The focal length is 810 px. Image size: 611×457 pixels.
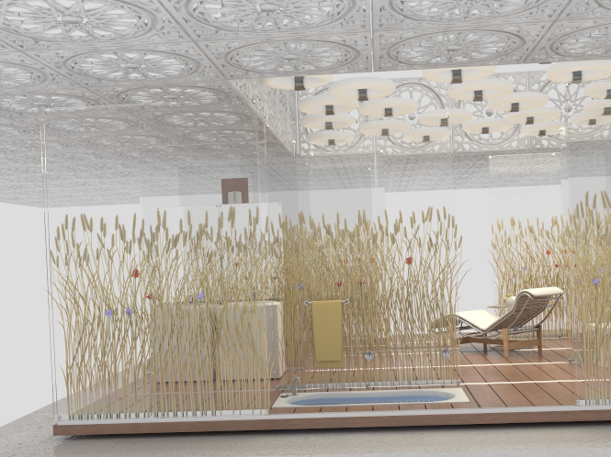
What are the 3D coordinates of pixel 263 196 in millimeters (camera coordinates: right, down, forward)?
(-474, -354, 9215)

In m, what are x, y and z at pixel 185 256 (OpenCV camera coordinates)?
(-0.99, 0.23, 6.73)

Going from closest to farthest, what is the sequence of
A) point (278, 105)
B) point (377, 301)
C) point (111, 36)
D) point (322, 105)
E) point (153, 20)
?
point (153, 20) < point (111, 36) < point (377, 301) < point (322, 105) < point (278, 105)

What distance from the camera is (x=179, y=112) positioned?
22.2 feet

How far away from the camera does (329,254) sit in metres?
7.88

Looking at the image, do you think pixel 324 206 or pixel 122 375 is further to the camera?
pixel 324 206

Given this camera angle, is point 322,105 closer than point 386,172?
No

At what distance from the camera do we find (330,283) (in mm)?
7865

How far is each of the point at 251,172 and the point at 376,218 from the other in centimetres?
165

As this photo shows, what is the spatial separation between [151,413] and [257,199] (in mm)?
1977

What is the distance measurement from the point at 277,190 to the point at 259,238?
1341 millimetres

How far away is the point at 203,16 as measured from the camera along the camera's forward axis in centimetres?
507

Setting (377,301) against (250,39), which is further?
(377,301)

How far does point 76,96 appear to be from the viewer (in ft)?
24.1

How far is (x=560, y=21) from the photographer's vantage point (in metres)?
5.46

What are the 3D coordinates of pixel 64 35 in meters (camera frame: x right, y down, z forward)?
(-1.56, -1.25, 5.39)

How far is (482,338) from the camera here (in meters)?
9.84

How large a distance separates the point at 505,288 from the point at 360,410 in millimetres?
5324

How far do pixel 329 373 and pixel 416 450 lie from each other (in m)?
2.03

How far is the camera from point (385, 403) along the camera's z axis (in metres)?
6.90

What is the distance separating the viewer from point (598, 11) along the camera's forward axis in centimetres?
525

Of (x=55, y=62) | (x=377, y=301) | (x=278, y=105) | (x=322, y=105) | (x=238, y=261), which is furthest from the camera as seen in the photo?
(x=278, y=105)

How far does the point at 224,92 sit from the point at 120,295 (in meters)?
2.04
